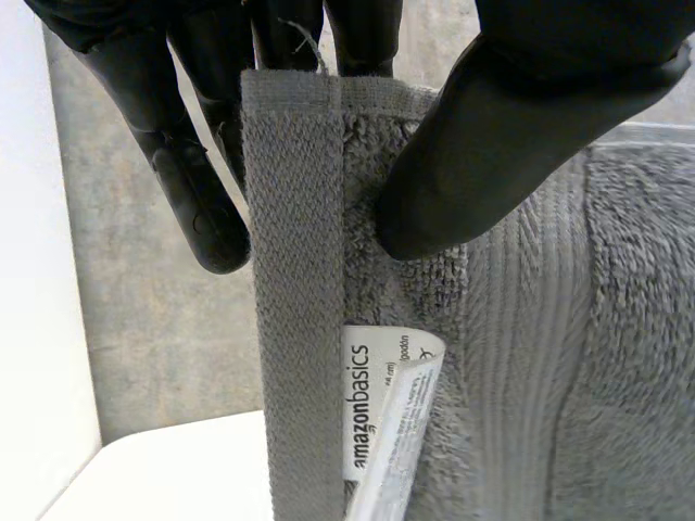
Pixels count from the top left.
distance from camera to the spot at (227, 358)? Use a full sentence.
Measured from the camera, the spot at (227, 358) is 67.8 centimeters away.
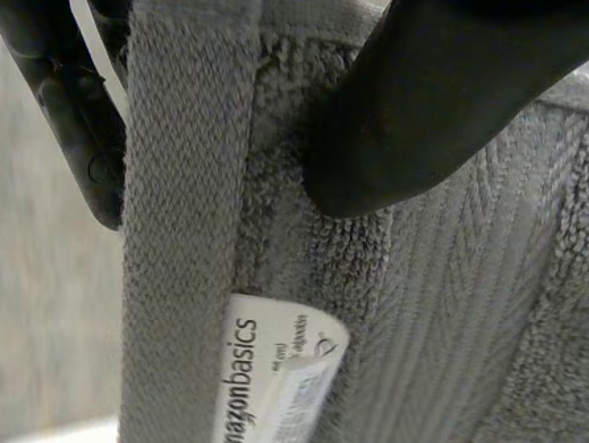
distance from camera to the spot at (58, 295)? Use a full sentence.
Measured from the camera, the spot at (58, 295) is 62.5 centimeters away.
